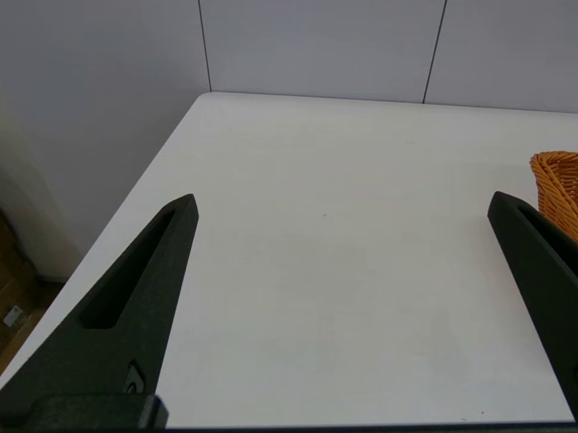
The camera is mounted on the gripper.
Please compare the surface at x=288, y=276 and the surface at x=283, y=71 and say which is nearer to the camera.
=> the surface at x=288, y=276
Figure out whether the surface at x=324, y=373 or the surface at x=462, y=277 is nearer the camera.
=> the surface at x=324, y=373
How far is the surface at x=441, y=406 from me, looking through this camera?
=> approximately 11.1 inches
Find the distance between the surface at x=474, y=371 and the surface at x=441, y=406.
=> approximately 1.8 inches
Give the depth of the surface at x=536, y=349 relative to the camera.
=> approximately 12.5 inches
